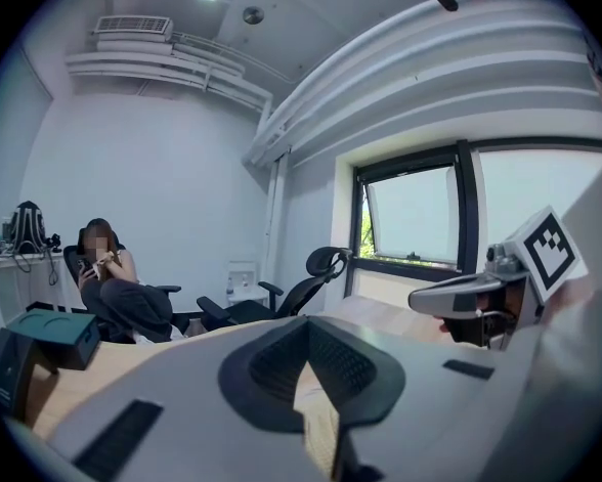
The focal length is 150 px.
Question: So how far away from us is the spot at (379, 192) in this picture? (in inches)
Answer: Looks like 53 in.

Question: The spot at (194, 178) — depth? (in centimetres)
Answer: The depth is 144 cm.

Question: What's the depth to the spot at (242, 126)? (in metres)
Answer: 1.72 m or so.

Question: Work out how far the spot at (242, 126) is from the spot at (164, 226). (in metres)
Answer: I get 1.58 m.

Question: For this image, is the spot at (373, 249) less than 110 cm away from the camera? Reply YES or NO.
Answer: NO

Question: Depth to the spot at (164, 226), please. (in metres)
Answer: It's 1.27 m away.

